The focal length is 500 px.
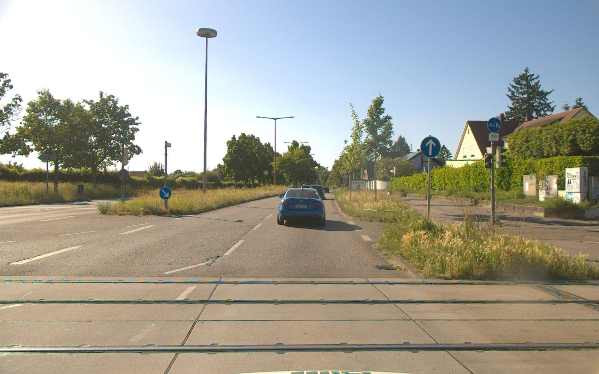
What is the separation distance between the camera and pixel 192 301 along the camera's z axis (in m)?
6.90

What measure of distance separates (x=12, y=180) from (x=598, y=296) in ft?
238

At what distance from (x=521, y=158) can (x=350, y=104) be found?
40.8ft

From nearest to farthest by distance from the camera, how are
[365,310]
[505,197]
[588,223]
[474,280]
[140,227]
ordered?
[365,310]
[474,280]
[140,227]
[588,223]
[505,197]

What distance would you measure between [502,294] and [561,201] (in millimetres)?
16747

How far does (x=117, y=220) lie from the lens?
20829mm

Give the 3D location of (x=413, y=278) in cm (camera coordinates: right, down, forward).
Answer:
(196, 161, 904)

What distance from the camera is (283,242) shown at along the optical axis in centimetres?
1406

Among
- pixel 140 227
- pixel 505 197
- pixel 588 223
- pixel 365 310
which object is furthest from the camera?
pixel 505 197

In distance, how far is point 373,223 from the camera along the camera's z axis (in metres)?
21.6

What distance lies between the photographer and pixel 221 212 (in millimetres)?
27620

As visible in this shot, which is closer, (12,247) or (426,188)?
(12,247)

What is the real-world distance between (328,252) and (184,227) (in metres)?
7.76

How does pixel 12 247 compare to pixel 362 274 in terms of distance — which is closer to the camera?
pixel 362 274

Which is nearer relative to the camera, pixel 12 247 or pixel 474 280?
pixel 474 280

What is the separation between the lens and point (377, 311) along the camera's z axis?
6548 mm

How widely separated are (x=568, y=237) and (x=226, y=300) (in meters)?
13.2

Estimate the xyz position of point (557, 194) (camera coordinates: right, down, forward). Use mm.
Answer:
(11208, 430, 22361)

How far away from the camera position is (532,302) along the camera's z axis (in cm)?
716

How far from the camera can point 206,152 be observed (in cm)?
3719

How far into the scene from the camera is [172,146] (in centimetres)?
2564

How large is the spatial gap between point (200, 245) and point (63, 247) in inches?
130

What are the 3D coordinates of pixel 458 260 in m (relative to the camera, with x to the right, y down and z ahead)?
(2.90, 1.36, 9.45)
